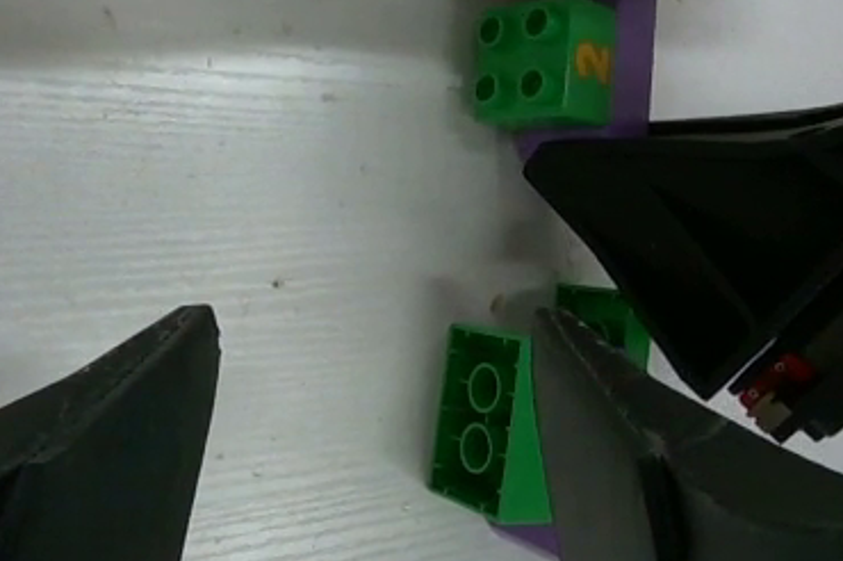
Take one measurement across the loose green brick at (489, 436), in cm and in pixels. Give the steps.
Actual span ≈ 4.9 cm
Edges: (489, 327), (489, 518)
Apparent span = 518 - 327 = 191 px
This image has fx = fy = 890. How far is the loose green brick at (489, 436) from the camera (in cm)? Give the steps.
Distance from the camera = focal length * actual span / apparent span = 890 * 4.9 / 191 = 22.8 cm
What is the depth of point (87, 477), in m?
0.09
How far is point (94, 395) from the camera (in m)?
0.10
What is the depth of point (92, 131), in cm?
19.4
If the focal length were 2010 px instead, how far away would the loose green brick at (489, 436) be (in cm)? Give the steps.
Distance from the camera = focal length * actual span / apparent span = 2010 * 4.9 / 191 = 51.6 cm
